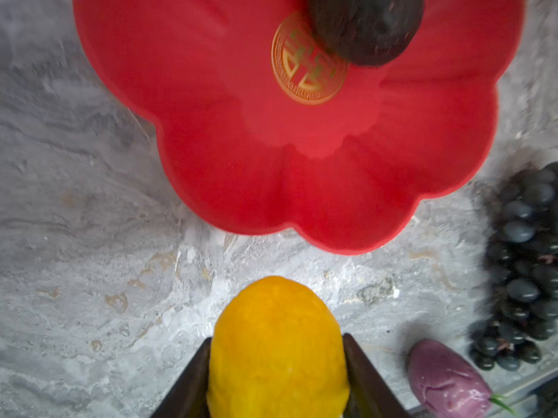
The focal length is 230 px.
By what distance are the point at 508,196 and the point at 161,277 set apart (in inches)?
12.36

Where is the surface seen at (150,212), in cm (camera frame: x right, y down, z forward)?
(-9.2, 0.3, 16.8)

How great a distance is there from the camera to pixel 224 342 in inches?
2.90

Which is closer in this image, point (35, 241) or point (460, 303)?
point (35, 241)

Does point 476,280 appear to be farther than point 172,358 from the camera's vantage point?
Yes

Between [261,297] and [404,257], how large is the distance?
181 mm

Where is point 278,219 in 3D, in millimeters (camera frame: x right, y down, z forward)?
(-1, 6, 137)

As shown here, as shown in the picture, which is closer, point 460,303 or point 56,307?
point 56,307

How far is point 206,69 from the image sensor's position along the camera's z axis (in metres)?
0.160

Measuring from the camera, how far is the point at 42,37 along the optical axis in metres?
0.147

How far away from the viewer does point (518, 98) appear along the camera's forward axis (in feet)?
0.735

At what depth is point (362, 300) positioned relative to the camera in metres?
0.210

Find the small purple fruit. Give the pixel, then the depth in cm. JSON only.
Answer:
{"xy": [448, 380], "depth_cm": 18.2}

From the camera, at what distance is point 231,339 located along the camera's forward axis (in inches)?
2.85

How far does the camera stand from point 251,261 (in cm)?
18.6

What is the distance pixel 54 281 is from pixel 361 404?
0.201m

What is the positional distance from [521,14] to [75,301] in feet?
1.142

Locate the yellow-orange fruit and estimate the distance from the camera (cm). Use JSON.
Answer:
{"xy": [277, 351], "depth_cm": 6.6}

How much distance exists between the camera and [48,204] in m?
0.155
